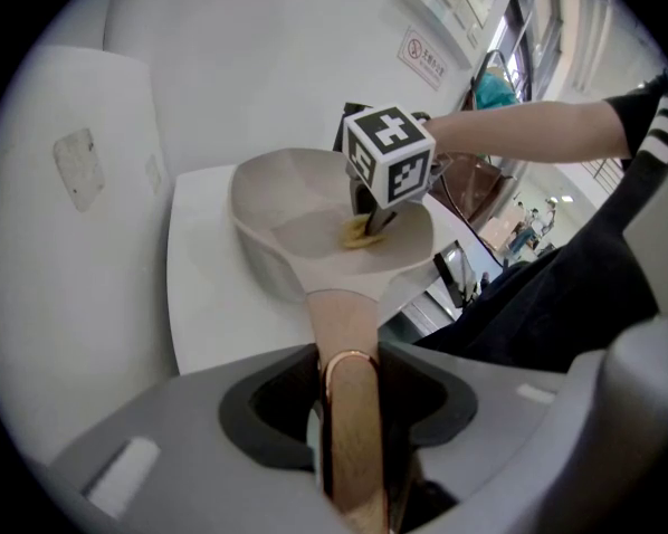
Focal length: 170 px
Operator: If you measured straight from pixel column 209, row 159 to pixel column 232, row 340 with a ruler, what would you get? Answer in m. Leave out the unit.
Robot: 0.377
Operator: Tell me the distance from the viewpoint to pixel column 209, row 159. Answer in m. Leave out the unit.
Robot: 0.283
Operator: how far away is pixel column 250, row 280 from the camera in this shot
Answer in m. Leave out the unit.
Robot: 0.179
